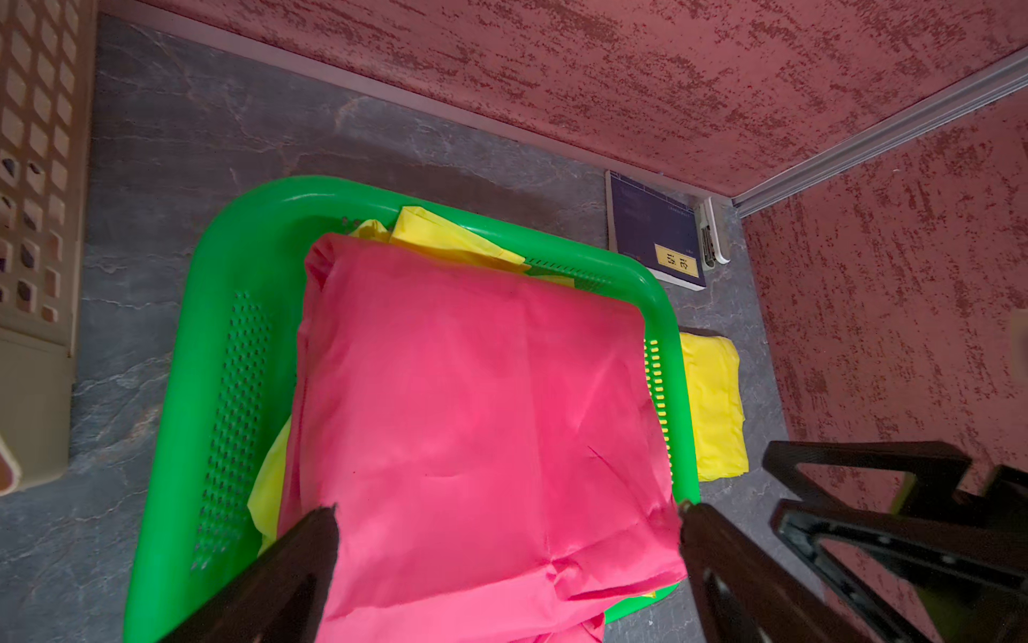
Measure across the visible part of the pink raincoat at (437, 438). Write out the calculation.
Real span ~ 26.9 cm
Edges: (288, 438), (664, 438)
Apparent span = 664 - 288 = 376 px
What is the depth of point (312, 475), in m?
0.18
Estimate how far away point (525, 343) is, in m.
0.24
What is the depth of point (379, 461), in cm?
18.4
